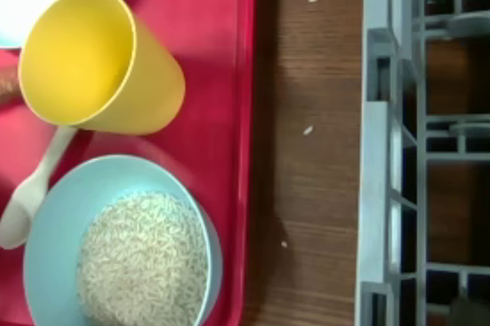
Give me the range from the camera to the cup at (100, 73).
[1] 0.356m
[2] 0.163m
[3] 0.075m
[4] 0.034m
1
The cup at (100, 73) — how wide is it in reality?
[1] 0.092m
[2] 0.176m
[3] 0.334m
1
